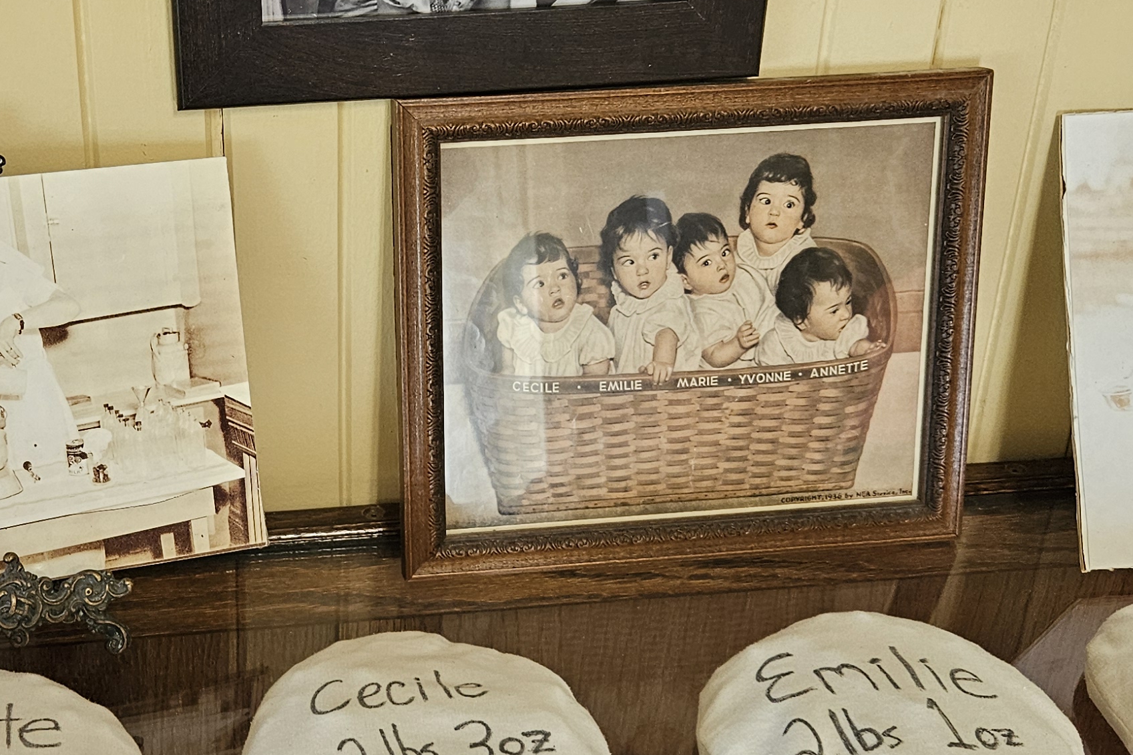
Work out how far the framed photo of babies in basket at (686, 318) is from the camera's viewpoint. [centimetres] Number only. 95.9
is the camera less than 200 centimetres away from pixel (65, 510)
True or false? True.
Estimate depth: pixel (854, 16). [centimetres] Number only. 93.1
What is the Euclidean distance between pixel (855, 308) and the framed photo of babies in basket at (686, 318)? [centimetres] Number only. 8.8
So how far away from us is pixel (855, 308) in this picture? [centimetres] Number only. 96.7
